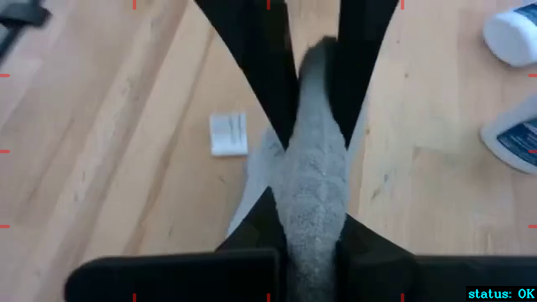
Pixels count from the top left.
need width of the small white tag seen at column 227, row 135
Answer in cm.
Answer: 3.5 cm
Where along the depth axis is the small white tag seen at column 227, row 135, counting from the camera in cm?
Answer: 26.5 cm
